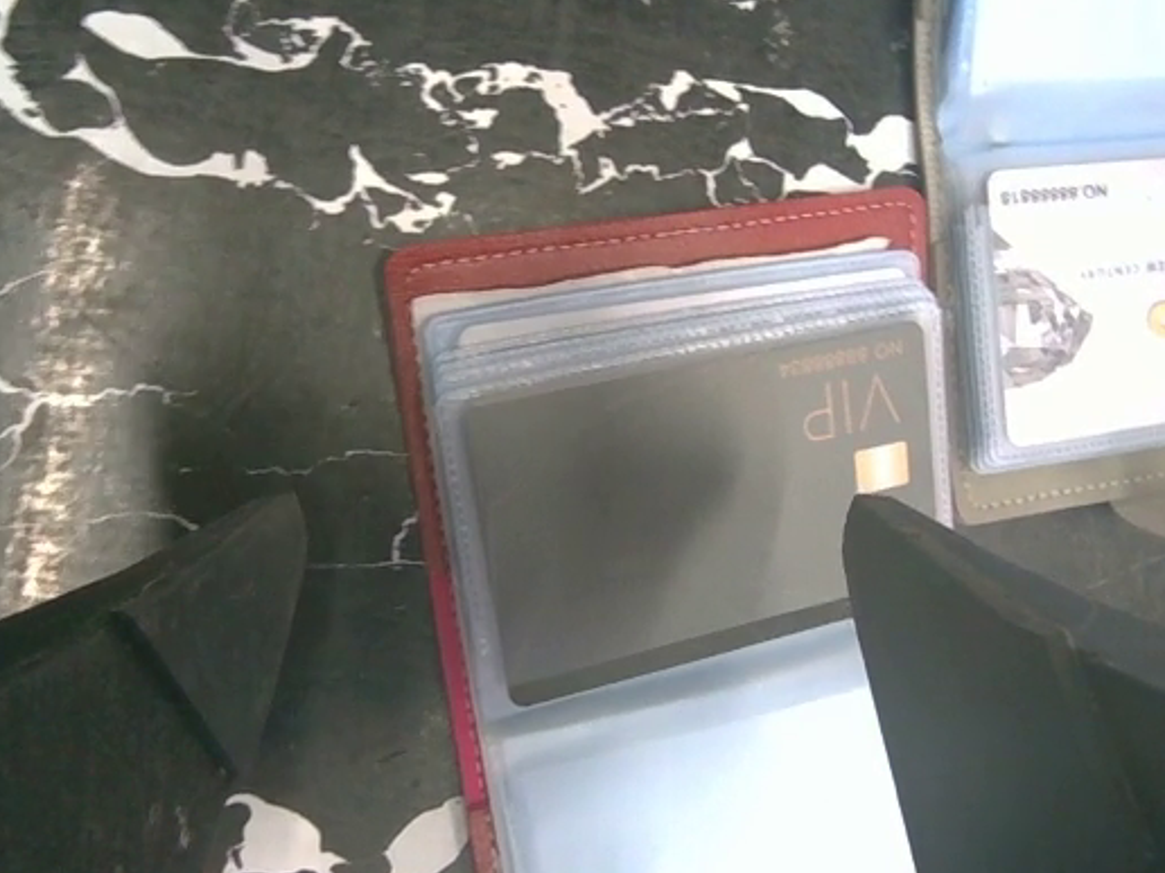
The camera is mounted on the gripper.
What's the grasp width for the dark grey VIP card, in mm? 52 mm
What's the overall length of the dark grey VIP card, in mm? 85 mm
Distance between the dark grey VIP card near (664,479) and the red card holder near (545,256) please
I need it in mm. 44 mm
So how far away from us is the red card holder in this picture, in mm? 172 mm
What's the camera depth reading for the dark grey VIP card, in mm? 170 mm
